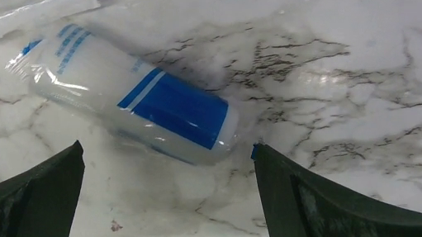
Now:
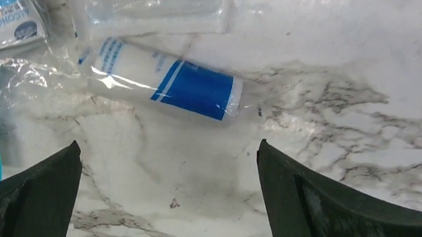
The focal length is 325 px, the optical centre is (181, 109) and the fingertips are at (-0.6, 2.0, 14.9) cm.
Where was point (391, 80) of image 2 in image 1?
[347, 20]
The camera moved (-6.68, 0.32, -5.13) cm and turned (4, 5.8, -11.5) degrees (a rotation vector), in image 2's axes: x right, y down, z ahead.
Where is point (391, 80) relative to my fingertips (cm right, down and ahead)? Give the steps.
Match in image 1: (347, 20)
Lens distortion: small
Without the rotation = (347, 20) rotated by (-4, -5.8, 11.5) degrees = (317, 77)
Disparity in x = 317 − 391 = -74 px
Pixels from centre = 317 − 181 = 136 px
Depth = (focal length × move right − pixels from centre × move ahead) / disparity = (325 × (-6.68) − 136 × (-5.13)) / (-74) = (-2171 − (-697.68)) / (-74) = -1473.32 / (-74) = 19.9 cm
Right of the camera = (x − centre x) × depth / focal length = (391 − 181) × 19.9 / 325 = 12.9 cm
Down from the camera = (y − centre y) × depth / focal length = (80 − 109) × 19.9 / 325 = -1.8 cm
From the fingertips = (right, down, depth) − fingertips = (12.9, -1.8, 19.9) − (-0.6, 2.0, 14.9) = (13.5, -3.8, 5.0) cm
If I closed now, would that point be between the fingertips? no
